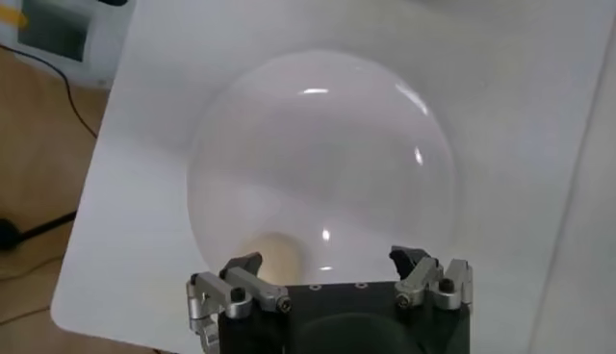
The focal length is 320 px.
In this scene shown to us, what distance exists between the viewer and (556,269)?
0.423m

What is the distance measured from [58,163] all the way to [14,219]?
0.726ft

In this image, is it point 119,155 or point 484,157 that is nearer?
point 119,155

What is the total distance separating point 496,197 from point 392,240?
154 millimetres

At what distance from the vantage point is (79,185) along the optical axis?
39.41 inches

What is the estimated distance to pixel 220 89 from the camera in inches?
14.50

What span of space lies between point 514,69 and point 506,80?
0.018 metres

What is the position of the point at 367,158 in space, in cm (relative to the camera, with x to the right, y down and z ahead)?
(6.8, -3.0, 38.5)

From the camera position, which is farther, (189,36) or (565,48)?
(565,48)

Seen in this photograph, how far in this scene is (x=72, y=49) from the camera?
80.6 cm

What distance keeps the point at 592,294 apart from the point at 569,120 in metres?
0.228

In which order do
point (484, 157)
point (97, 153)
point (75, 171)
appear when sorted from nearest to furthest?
point (97, 153) < point (484, 157) < point (75, 171)

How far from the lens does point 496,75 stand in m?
0.413

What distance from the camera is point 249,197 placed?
0.370 meters

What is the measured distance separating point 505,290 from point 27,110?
1.325m

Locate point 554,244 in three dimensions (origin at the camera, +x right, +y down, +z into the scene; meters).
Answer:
(0.330, 0.083, 0.425)

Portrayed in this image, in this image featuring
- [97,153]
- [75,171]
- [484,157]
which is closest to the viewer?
[97,153]

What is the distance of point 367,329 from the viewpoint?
129 mm

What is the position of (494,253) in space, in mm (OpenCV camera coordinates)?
(242, 93, 415)

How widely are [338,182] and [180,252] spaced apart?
0.201 m

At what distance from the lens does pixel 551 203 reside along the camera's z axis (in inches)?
16.65

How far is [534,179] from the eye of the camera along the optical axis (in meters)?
0.420

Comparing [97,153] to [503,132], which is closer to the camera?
[97,153]
